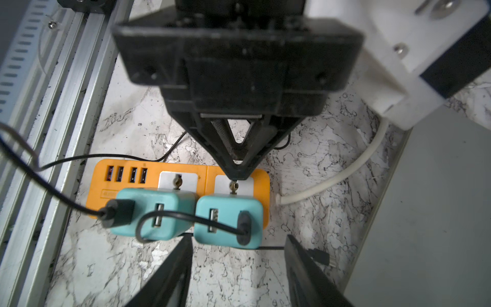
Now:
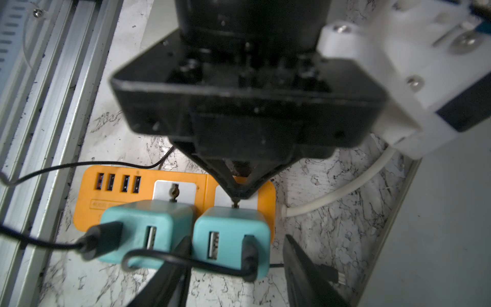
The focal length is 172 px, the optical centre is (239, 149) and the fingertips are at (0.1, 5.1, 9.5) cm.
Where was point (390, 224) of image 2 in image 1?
[376, 209]
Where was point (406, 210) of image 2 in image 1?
[390, 197]
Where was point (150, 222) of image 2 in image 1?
[158, 200]
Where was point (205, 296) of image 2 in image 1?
[207, 281]
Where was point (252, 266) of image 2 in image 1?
[246, 230]
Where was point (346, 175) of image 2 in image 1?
[335, 167]
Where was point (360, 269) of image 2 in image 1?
[350, 252]
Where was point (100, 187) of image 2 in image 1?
[110, 178]
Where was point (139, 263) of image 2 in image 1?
[149, 235]
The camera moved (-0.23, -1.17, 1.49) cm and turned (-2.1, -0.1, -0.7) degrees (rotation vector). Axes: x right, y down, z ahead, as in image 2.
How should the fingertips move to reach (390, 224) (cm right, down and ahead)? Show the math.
Same point in image 1: (376, 209)
Lens distortion: small
With the camera's turn undone = (376, 209) rotated by (2.1, 0.1, 0.7) degrees = (374, 204)
Shift in y = 204 − 224 = -20 px
Pixels from centre = 204 − 149 = 55 px
Depth = (focal length × move down − pixels from centre × move ahead) / shift = (172 × (-1.17) − 55 × 1.49) / (-20) = (-201.24 − 81.95) / (-20) = -283.19 / (-20) = 14.2 cm
Right of the camera ≈ 12.5 cm
Down from the camera ≈ 5.8 cm
From the fingertips = (right, down, depth) − fingertips = (12.5, 5.8, 14.2) − (0.1, 5.1, 9.5) = (12.4, 0.7, 4.7) cm
Is that point where the fingertips would close? no
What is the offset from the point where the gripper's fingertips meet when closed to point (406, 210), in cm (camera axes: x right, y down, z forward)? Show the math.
Same point in image 1: (390, 197)
Lens distortion: small
With the camera's turn undone = (390, 197) rotated by (2.1, 0.1, 0.7) degrees = (389, 192)
Shift in y = 192 − 210 = -18 px
Pixels from centre = 192 − 149 = 43 px
Depth = (focal length × move down − pixels from centre × move ahead) / shift = (172 × (-1.17) − 43 × 1.49) / (-18) = (-201.24 − 64.07) / (-18) = -265.31 / (-18) = 14.7 cm
Right of the camera ≈ 14.3 cm
Down from the camera ≈ 4.9 cm
From the fingertips = (right, down, depth) − fingertips = (14.3, 4.9, 14.7) − (0.1, 5.1, 9.5) = (14.2, -0.2, 5.2) cm
Is that point where the fingertips would close? no
